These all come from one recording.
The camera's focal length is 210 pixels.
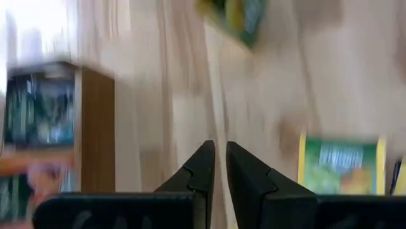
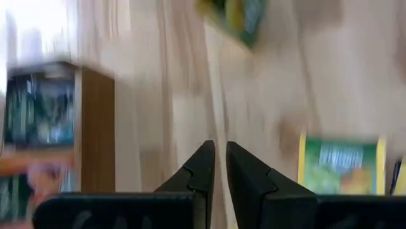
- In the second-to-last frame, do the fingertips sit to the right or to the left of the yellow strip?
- Left
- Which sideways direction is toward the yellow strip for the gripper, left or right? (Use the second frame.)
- Right
